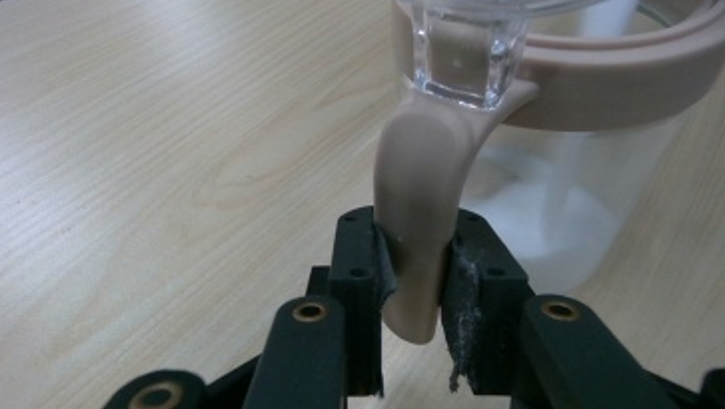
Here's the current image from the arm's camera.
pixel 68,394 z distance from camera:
0.14 meters
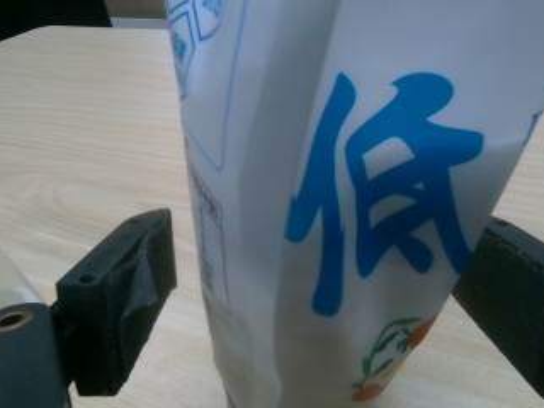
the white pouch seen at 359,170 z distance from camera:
0.05 meters
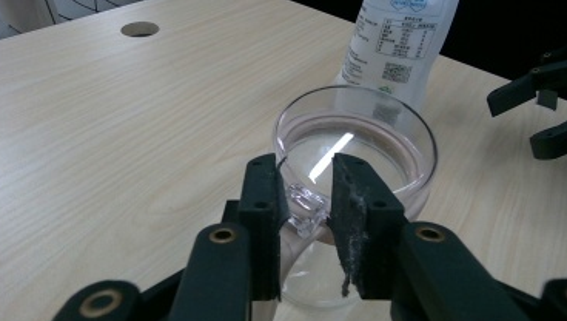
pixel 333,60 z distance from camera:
0.44 meters
